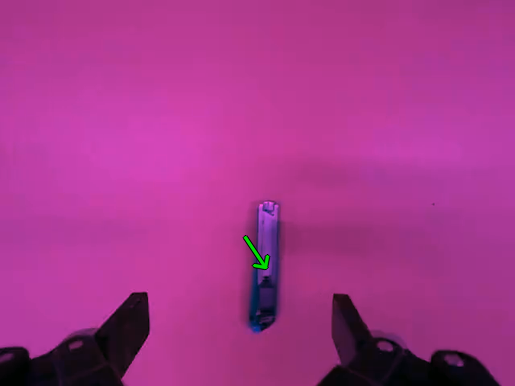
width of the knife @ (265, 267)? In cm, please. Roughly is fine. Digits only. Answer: 3
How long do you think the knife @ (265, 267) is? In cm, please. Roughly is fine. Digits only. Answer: 17
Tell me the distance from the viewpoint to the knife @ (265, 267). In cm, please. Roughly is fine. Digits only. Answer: 39
